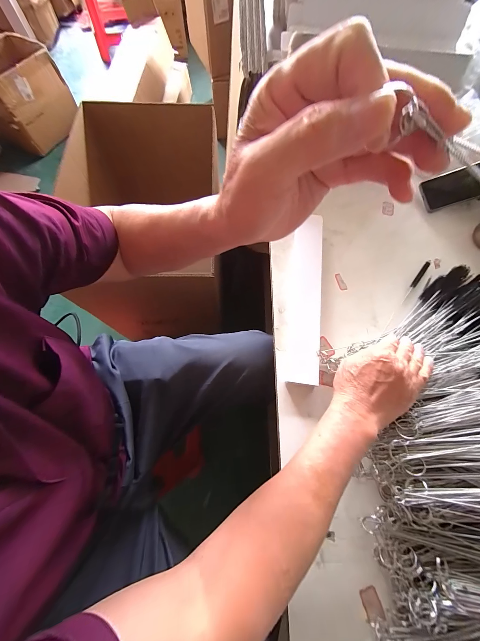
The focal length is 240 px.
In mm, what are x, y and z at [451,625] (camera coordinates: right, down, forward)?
(228, 328, 258)

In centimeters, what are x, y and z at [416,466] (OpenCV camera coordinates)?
(21.7, 18.0, 29.5)

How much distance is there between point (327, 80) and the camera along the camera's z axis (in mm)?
118

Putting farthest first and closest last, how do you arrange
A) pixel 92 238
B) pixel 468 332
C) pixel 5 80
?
pixel 5 80 > pixel 468 332 > pixel 92 238

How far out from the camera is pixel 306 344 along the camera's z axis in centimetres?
40.6

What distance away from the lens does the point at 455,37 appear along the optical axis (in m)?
0.51

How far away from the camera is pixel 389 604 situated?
295 mm

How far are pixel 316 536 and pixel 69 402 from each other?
10.65 inches

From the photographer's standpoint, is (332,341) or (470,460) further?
(332,341)

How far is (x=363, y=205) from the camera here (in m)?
0.53

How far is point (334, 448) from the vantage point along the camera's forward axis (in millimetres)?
265

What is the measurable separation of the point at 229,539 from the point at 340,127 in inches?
12.97

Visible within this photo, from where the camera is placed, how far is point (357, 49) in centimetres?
10.6

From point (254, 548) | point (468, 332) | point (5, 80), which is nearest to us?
point (254, 548)

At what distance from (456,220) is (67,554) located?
80.7 cm

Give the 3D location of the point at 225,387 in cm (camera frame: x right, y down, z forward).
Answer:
(-2.9, 12.9, 46.1)

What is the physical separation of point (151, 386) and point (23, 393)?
0.723 feet

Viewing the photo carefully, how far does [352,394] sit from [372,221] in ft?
1.30

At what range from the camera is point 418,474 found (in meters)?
0.29

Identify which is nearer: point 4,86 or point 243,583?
point 243,583

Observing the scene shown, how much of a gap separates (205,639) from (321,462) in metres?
0.16

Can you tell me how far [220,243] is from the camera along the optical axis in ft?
0.69

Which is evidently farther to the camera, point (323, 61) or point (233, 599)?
point (233, 599)
